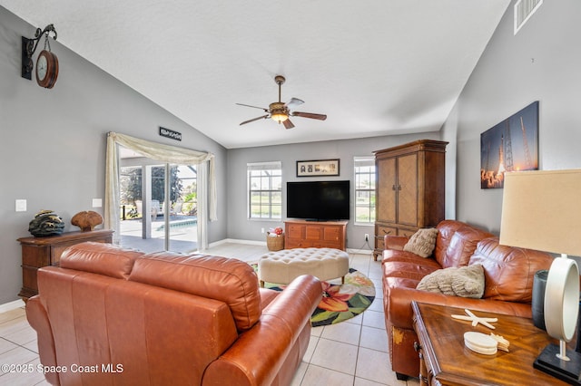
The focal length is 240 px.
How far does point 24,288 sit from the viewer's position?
2.84 metres

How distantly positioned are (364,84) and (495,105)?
5.05 feet

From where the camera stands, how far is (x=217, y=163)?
614cm

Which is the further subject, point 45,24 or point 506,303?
point 45,24

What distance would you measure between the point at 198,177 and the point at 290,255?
3.37 metres

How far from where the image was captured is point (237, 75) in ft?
11.2

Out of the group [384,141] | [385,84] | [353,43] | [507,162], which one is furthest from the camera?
[384,141]

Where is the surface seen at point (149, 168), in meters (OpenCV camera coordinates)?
(-2.89, -0.51, 4.89)

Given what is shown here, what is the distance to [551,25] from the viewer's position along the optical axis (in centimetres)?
153

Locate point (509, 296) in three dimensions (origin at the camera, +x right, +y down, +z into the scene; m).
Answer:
(1.30, 0.62, 1.42)

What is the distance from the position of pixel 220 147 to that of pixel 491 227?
5.67 meters

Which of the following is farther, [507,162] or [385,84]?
[385,84]

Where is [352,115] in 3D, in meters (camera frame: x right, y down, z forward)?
(1.12, -1.40, 4.30)

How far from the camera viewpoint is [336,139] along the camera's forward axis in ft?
18.0

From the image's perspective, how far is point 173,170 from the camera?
16.8 ft

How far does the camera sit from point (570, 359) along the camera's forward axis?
86 centimetres

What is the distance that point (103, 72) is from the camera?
11.9 feet

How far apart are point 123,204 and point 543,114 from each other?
18.3 feet

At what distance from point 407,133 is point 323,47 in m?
3.07

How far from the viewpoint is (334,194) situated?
5312 millimetres

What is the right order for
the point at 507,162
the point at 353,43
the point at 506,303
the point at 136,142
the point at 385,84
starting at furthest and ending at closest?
the point at 136,142, the point at 385,84, the point at 353,43, the point at 507,162, the point at 506,303

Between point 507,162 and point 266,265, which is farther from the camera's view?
point 266,265

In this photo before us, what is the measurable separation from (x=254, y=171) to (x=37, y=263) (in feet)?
14.1
